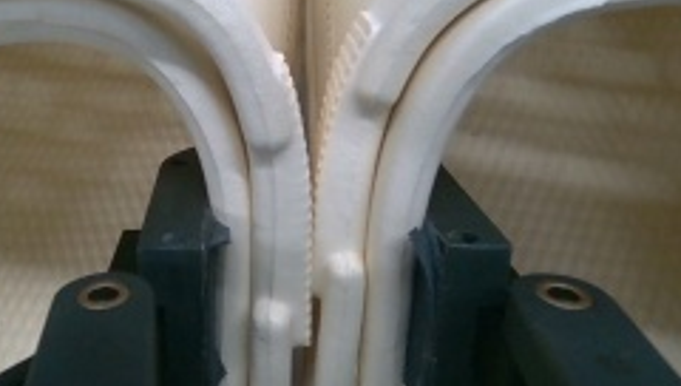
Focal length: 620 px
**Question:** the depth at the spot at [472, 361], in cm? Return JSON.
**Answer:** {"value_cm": 8.4}

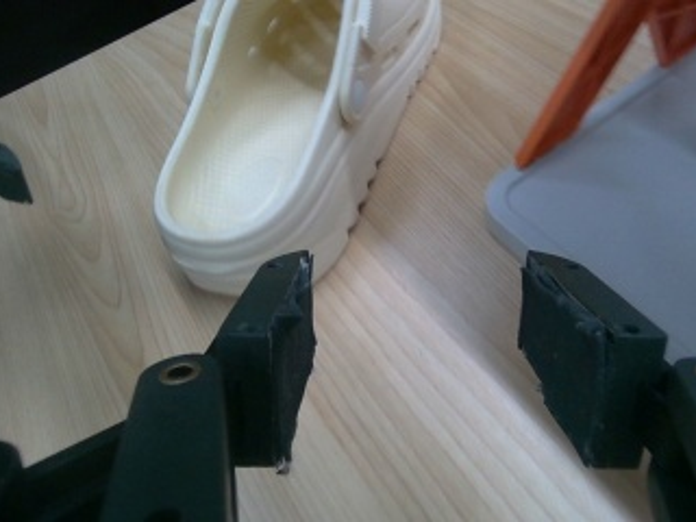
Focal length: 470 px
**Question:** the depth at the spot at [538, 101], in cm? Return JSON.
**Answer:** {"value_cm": 26.5}

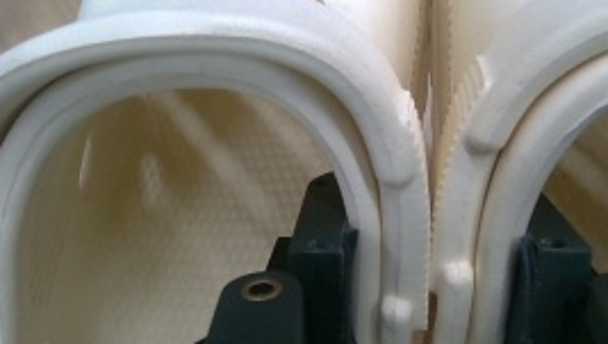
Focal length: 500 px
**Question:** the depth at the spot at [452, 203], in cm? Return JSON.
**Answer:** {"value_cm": 7.9}

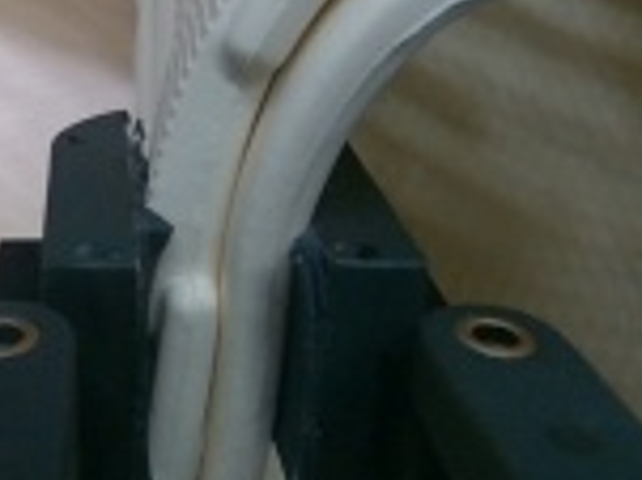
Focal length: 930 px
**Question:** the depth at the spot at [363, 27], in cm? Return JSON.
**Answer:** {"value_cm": 8.0}

